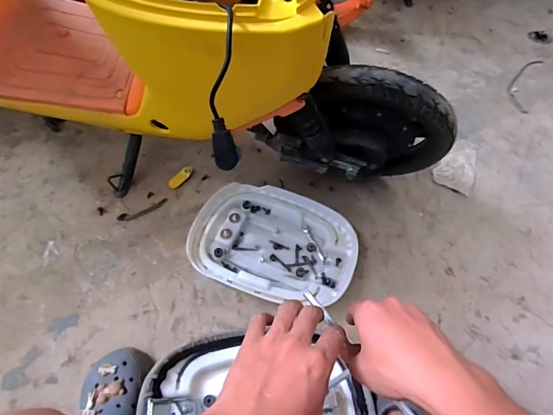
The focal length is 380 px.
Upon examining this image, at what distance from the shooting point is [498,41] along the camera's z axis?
4.534ft

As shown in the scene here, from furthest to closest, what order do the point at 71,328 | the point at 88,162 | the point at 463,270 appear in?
the point at 88,162
the point at 463,270
the point at 71,328

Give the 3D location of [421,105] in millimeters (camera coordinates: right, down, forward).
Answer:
(251, -177, 650)

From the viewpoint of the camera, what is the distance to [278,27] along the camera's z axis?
1.380 feet

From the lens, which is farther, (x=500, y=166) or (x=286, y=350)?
(x=500, y=166)

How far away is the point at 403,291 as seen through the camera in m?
0.808

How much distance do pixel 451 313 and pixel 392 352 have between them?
1.865 feet

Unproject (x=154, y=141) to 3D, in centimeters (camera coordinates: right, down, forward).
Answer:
(-32.7, -17.6, 100.2)

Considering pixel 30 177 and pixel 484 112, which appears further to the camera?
pixel 484 112

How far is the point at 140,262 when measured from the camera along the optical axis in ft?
2.669

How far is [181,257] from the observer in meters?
0.825

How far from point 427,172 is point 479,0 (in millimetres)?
1041

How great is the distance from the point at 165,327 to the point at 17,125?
71.7 centimetres

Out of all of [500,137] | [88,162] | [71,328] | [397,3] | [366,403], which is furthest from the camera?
[397,3]

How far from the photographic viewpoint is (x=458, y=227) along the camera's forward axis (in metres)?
0.912

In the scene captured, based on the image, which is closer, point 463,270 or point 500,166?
point 463,270

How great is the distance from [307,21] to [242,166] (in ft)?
1.910

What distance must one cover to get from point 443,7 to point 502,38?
268mm

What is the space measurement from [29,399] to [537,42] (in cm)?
183.6

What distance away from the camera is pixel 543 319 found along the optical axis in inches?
31.01

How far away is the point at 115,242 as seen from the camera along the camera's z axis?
0.842 metres

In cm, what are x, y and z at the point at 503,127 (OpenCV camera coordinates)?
(67.0, -23.5, 111.2)

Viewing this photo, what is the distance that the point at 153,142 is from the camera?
100.2 cm
